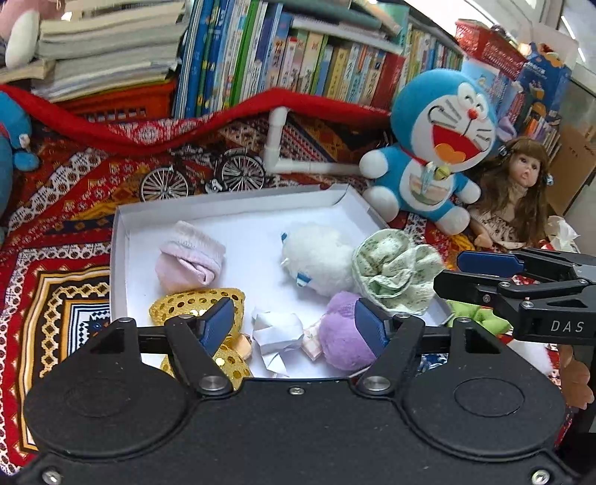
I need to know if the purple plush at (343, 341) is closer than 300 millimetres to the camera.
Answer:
Yes.
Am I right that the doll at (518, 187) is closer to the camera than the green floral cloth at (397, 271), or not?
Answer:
No.
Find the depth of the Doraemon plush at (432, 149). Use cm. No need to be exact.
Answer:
33 centimetres.
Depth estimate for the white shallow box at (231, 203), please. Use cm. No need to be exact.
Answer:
32 centimetres.
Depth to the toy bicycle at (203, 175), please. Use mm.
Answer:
356 millimetres.
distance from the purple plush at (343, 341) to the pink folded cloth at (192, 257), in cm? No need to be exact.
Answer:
13 centimetres.
